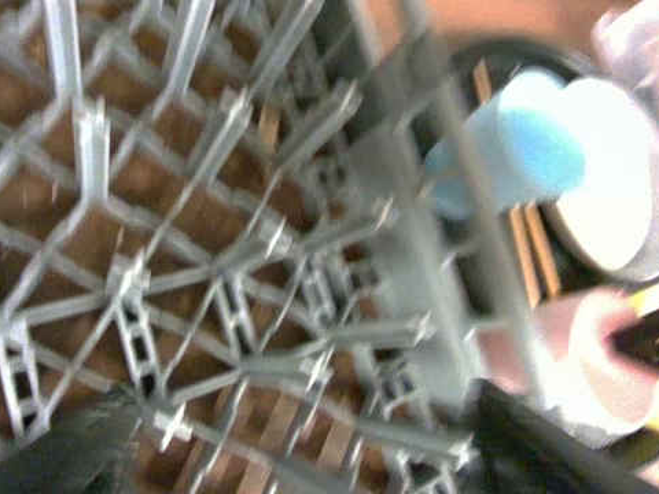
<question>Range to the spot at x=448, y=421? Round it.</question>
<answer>0.27 m.</answer>
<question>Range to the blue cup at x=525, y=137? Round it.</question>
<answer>0.27 m.</answer>
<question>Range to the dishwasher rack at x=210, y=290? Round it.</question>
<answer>0.23 m.</answer>
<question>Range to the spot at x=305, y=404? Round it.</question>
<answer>0.24 m.</answer>
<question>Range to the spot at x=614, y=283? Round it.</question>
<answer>0.40 m.</answer>
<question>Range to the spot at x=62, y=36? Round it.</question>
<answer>0.20 m.</answer>
